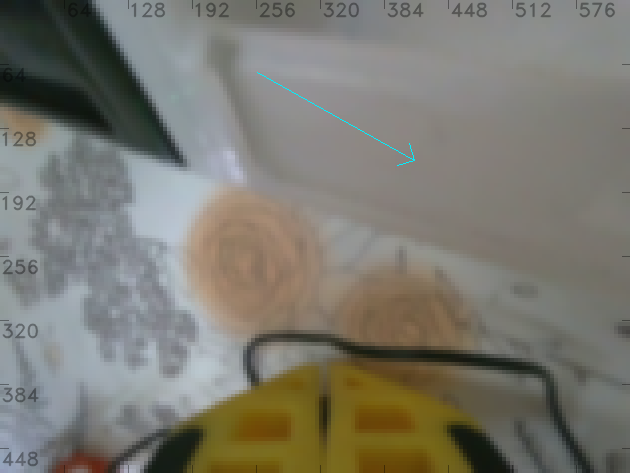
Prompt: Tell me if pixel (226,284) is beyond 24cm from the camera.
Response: no

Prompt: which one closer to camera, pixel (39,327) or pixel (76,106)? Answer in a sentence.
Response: That's pixel (76,106).

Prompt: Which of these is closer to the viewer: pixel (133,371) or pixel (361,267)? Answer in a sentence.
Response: That would be pixel (361,267).

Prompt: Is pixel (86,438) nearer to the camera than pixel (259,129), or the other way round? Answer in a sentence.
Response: That would be pixel (259,129).

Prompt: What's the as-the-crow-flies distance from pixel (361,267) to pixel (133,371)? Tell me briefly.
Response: Just about 8.5cm.

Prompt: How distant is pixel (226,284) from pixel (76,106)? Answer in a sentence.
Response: That's roughly 5.4cm.

